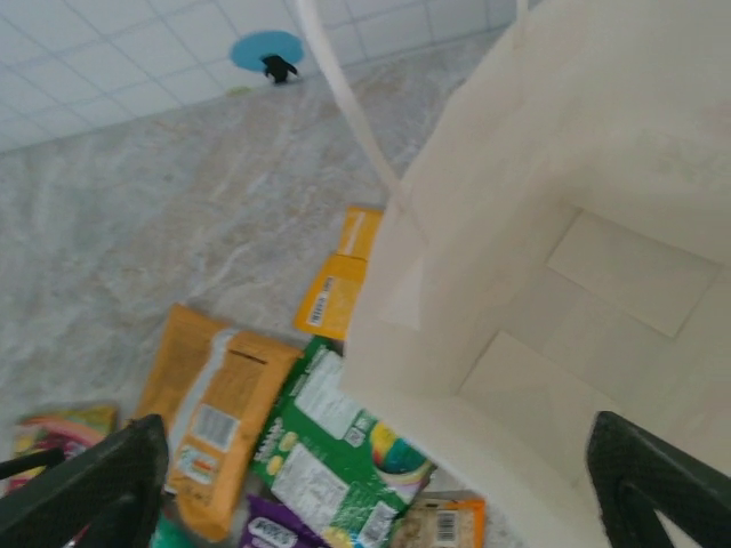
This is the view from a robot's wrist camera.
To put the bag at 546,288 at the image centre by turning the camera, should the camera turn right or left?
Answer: right
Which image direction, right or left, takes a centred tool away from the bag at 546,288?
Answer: left
